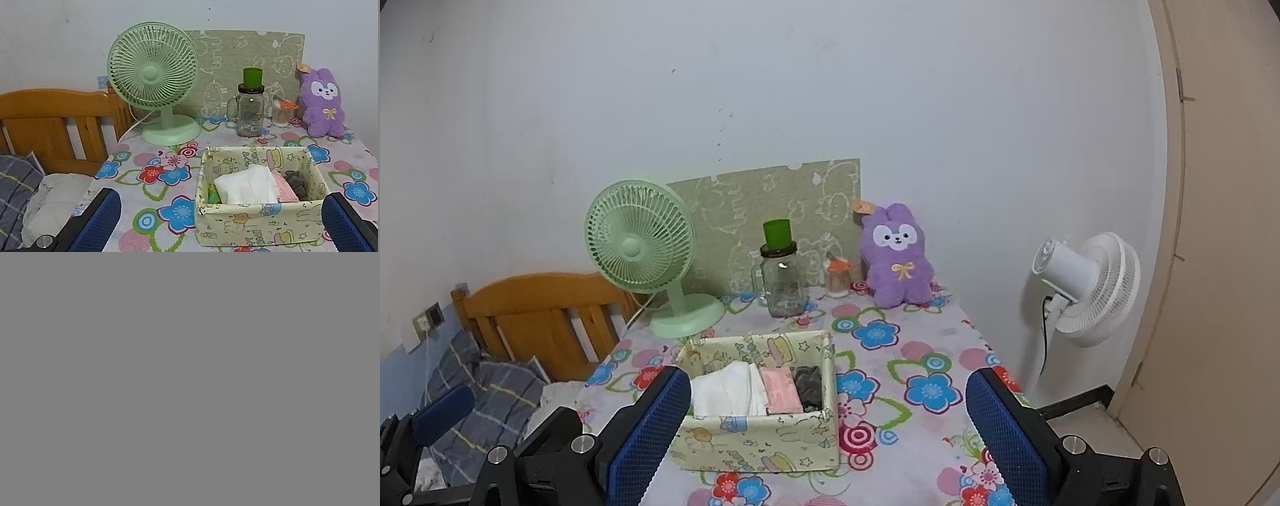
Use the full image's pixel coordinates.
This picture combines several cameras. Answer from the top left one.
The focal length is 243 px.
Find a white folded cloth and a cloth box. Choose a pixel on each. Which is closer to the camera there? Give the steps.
White folded cloth: at (245, 187), depth ~ 34.7 cm
Cloth box: at (259, 222), depth ~ 31.2 cm
Depths: 31.2 < 34.7
Closer: cloth box
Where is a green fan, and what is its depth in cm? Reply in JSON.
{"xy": [154, 82], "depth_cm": 51.8}
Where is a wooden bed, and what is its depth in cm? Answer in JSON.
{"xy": [48, 121], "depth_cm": 76.8}
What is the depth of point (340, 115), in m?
0.661
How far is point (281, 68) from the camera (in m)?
0.740
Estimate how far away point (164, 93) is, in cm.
54.3
